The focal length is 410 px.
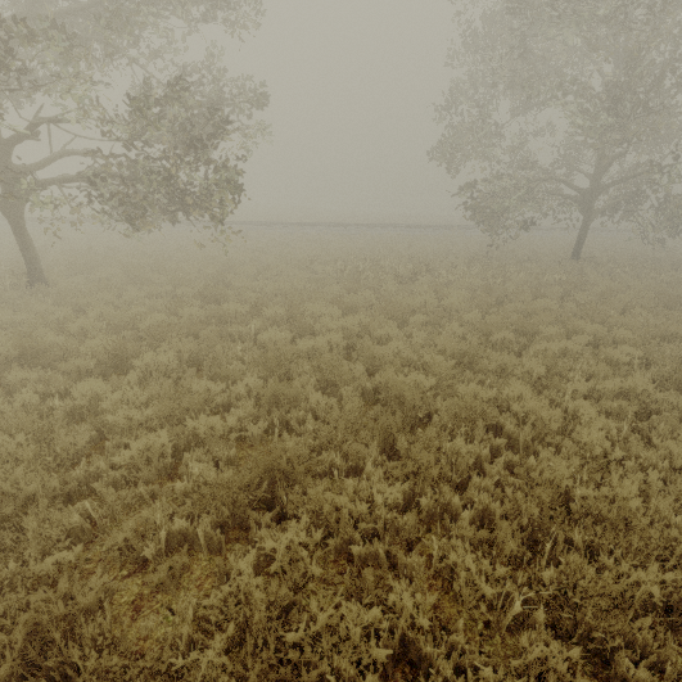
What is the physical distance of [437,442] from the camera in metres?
4.84

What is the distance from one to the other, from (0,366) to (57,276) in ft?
20.5

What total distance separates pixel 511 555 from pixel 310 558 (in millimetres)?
1965

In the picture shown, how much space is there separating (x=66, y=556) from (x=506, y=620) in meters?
3.75

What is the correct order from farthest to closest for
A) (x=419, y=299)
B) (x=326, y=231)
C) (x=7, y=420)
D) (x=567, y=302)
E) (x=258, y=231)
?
(x=326, y=231)
(x=258, y=231)
(x=567, y=302)
(x=419, y=299)
(x=7, y=420)

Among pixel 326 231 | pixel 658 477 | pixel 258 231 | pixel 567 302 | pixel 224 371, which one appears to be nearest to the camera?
pixel 658 477

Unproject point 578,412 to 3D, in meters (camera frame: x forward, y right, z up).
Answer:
(6.22, 3.70, -1.12)

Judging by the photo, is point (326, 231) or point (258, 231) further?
point (326, 231)

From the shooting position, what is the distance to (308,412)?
6.40 meters

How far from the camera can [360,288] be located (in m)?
13.1

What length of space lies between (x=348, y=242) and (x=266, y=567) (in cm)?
2280

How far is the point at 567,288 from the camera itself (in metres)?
14.1

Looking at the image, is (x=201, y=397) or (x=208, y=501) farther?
(x=201, y=397)

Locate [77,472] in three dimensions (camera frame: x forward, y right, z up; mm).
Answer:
(4815, -3013, -1509)

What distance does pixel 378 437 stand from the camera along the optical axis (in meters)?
5.23

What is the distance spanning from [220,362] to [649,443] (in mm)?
7164

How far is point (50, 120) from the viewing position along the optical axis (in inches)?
407

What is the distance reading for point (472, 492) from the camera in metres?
4.44

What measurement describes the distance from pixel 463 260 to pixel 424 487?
15.5m

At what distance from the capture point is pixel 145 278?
14.5 meters

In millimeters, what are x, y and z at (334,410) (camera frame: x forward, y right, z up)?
(5754, -80, -977)

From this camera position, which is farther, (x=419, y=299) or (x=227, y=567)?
(x=419, y=299)

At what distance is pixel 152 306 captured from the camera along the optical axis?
447 inches
